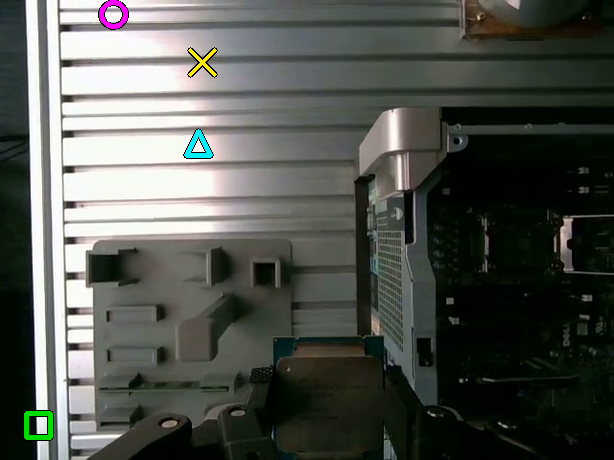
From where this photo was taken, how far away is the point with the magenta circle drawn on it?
42.7 cm
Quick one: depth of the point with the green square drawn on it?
42.1 cm
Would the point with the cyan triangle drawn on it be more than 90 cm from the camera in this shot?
no
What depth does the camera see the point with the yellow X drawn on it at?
42.8 cm
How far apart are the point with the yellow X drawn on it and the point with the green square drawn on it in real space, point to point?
44.8 cm
